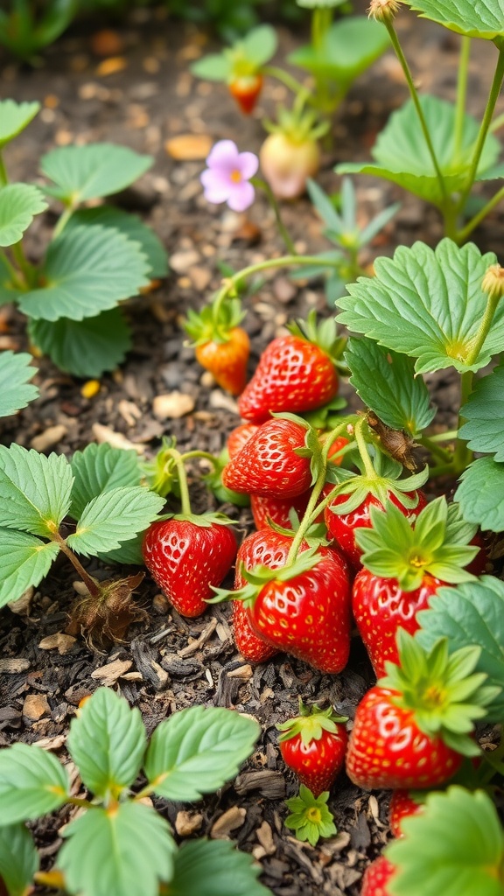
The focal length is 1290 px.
**Question:** For a 0.05m opening, is the purple flower narrow enough? Write 1 for yes and 0 for no.
**Answer:** 1

**Question:** How wide is the ripe red strawberry at pixel (x=293, y=374) where the fingers would close on it? Tell me briefly.
**Answer:** About 0.024m.

**Question:** real length of the ripe red strawberry at pixel (x=293, y=374)? Tell me briefly.
**Answer:** 0.038m or so.

